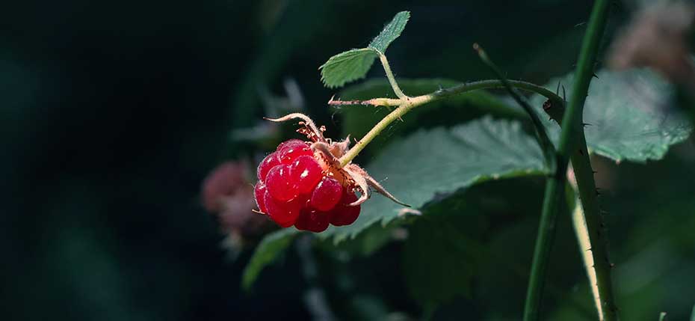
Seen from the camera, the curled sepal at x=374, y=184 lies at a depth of 158 millimeters.
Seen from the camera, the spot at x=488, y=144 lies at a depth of 232 millimeters.
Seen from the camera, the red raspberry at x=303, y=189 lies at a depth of 160 millimeters.
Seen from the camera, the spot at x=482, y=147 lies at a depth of 232 millimeters.
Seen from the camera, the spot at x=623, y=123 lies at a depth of 232 millimeters.
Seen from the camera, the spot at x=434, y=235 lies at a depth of 232 millimeters.
